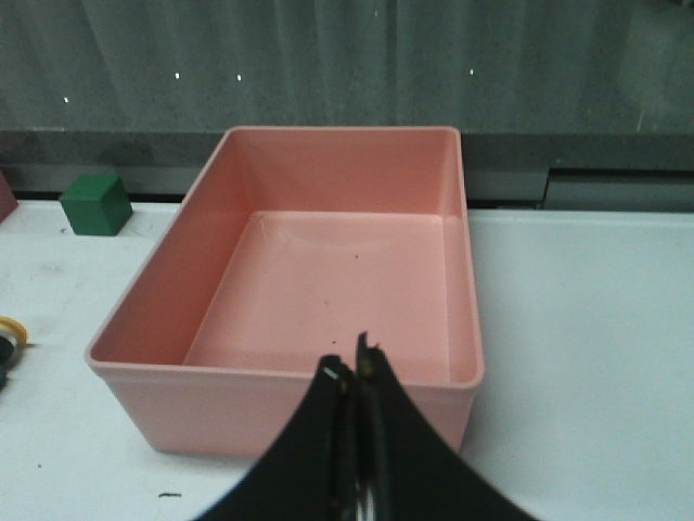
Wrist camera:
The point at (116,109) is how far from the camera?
64 cm.
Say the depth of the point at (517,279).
51 cm.
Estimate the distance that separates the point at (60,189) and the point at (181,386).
45 cm.
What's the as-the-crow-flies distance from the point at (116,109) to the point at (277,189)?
23 cm.
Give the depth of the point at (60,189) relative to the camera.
66 cm.
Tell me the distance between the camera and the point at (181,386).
32 cm.
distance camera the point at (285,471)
7 cm.
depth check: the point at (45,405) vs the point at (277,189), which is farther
The point at (277,189).
